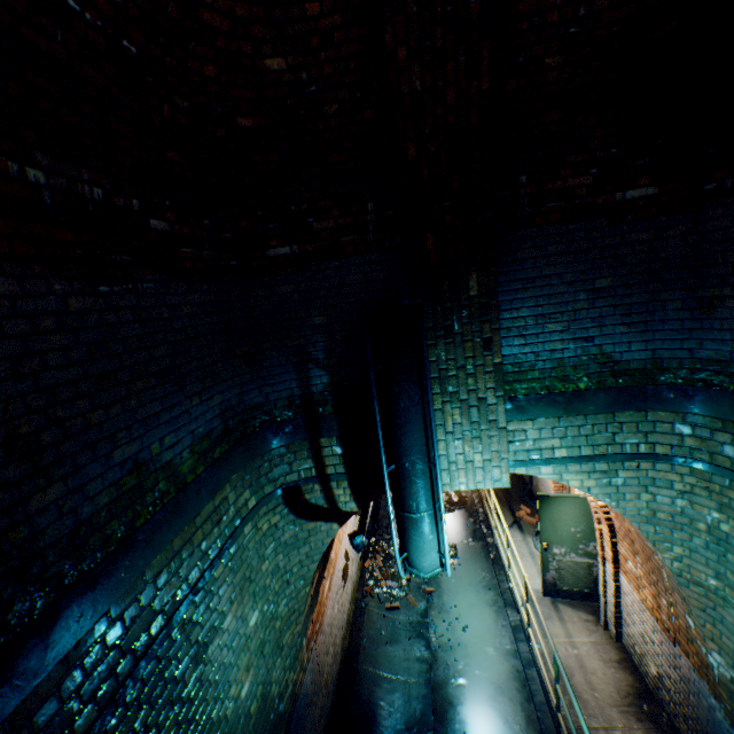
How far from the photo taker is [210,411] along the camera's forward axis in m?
3.28

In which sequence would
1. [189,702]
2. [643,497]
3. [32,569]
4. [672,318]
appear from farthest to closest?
[643,497], [672,318], [189,702], [32,569]

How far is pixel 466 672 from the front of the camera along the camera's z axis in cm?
671

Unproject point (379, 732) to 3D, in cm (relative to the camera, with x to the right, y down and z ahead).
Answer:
(19, 574, 577)

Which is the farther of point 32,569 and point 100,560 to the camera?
point 100,560

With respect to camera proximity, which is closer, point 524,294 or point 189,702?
point 189,702

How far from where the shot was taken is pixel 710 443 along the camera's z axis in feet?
11.2

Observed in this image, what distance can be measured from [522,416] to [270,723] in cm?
404

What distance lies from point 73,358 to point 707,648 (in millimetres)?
6252

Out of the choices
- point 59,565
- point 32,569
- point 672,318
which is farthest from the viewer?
point 672,318

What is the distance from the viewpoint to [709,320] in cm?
323

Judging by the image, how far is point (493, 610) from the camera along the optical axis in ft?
25.8

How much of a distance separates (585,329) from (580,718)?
13.7 ft

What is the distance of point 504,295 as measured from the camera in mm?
3654

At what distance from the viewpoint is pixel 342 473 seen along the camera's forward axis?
4.27 m

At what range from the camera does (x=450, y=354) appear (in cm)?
373

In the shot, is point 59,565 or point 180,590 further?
point 180,590

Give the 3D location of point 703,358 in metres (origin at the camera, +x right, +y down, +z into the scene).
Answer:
(3.05, -0.08, 3.33)

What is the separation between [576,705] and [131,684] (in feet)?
15.0

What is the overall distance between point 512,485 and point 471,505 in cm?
164

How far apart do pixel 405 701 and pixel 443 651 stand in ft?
4.06

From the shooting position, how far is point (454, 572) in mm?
9039

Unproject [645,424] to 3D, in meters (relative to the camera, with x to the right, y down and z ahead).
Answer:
(2.83, 0.59, 3.73)
